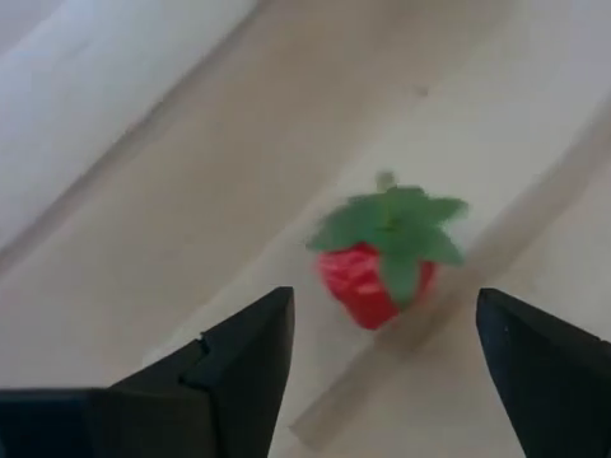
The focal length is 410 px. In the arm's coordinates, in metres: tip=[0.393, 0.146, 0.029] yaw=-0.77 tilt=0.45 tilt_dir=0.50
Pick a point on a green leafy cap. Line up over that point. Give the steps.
Green leafy cap: pixel (397, 232)
Spot straight below the gripper: (387, 304)
Gap right in the picture ≈ 0.003 m
Gap up in the picture ≈ 0.020 m
Picture right, in the arm's axes = (cos(yaw), sin(yaw)) = (cos(-0.77), sin(-0.77)) = (0.718, -0.696)
Picture up, in the arm's axes = (-sin(yaw), cos(yaw)) = (0.696, 0.718)
Move = gap right × picture right + gap up × picture up = 0.003 × (0.718, -0.696) + 0.020 × (0.696, 0.718) = (0.016, 0.012) m
New position = tip + move = (0.393, 0.146) + (0.016, 0.012) = (0.409, 0.158) m
Distance to move = √(0.016² + 0.012²) = 0.02000 m
Lined up before the move (within 0.02 m)? 0.02000 ≥ 0.02, so no
